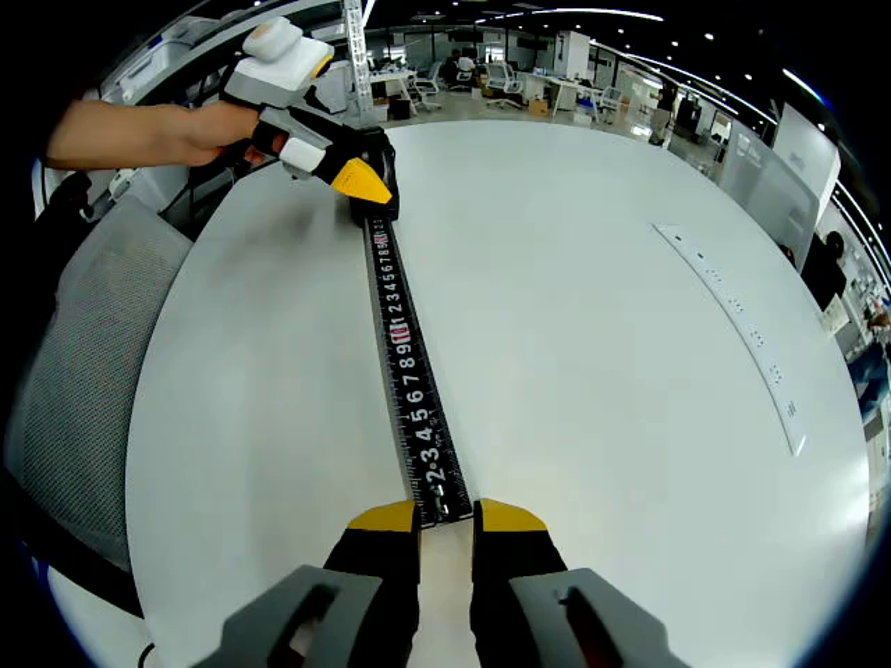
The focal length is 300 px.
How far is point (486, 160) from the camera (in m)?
0.33
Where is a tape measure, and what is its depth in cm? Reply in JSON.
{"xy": [432, 466], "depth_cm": 11.4}
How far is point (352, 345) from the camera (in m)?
0.17
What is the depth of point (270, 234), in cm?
24.4
